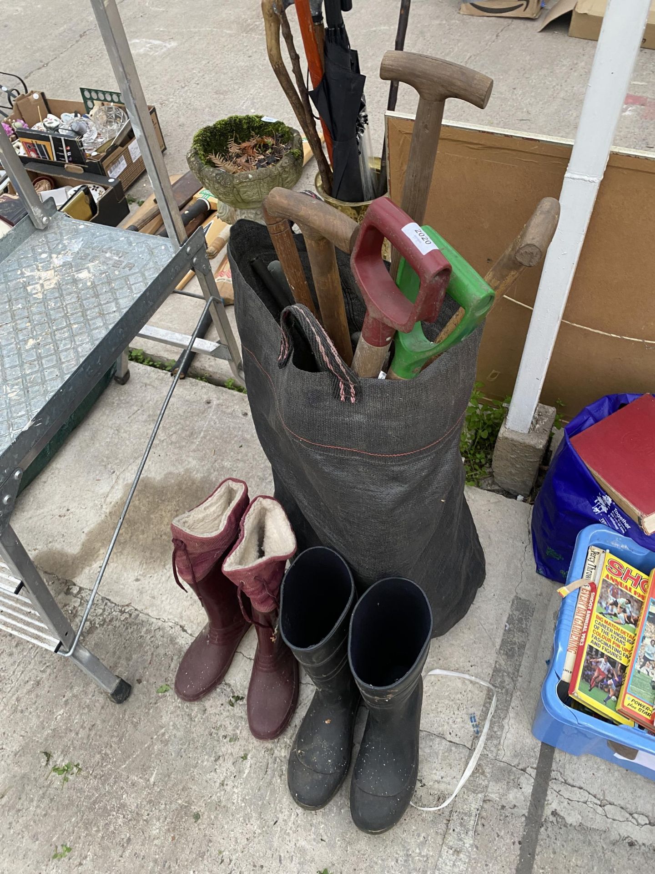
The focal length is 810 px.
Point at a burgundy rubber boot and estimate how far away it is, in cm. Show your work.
Location: (264, 603)
Edge pixels: (259, 496), (272, 738)
Size in the image = sqrt((272 - 259)^2 + (738 - 496)^2) = 242 px
Physical size ≈ 36.4 cm
Distance from the camera = focal length * physical size / size in the image = 810 * 36.4 / 242 = 121.8 cm
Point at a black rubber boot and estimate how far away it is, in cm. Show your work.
Location: (327, 669)
Edge pixels: (319, 546), (321, 806)
Size in the image = sqrt((321 - 319)^2 + (806 - 546)^2) = 260 px
Physical size ≈ 37.6 cm
Distance from the camera = focal length * physical size / size in the image = 810 * 37.6 / 260 = 117.1 cm
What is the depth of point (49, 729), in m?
1.293
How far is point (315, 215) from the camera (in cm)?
84.4
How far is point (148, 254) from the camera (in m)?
1.290
